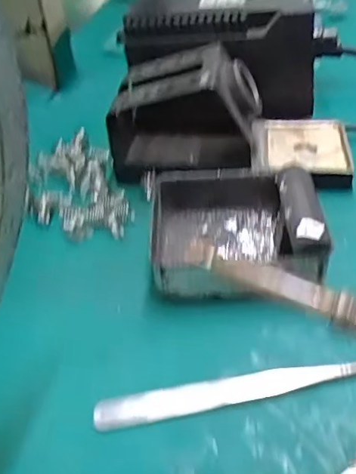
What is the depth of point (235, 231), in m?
0.266
